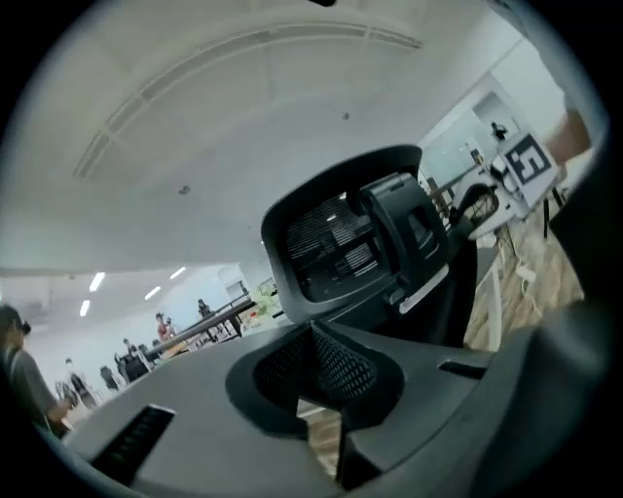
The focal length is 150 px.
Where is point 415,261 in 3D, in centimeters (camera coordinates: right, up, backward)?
(10.3, -1.2, -12.9)

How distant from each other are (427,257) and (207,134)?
9.025 feet

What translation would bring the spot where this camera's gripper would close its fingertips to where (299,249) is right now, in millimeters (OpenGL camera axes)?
(-26, 52, -104)

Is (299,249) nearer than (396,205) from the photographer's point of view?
No

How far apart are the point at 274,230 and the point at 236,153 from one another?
110.36 inches

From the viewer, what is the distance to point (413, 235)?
5.00 inches

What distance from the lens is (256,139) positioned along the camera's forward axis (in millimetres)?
2058

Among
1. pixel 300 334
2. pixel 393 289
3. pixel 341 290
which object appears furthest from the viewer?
pixel 341 290

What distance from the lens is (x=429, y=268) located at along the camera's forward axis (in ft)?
0.434

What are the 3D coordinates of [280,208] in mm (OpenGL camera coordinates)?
(-35, 46, -162)

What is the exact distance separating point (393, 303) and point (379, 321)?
31 mm

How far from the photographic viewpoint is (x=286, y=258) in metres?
0.214

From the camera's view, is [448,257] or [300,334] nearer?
[300,334]

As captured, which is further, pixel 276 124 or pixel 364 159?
pixel 276 124

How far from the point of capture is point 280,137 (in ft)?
7.256

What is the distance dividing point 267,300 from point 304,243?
640 millimetres

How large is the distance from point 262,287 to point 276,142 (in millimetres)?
2646

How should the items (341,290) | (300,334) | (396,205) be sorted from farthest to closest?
(341,290)
(396,205)
(300,334)

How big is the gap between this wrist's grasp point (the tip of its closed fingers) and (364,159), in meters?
0.157

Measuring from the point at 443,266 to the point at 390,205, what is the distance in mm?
105

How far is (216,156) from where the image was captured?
1938mm

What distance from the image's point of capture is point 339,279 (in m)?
0.216

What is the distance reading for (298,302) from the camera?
211 millimetres

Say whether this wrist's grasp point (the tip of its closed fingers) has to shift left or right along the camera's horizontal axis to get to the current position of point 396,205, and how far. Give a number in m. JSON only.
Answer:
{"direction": "right", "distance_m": 0.073}

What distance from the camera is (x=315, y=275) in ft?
0.717

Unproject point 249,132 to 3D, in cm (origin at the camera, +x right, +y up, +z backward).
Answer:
(-99.4, 186.9, -189.0)
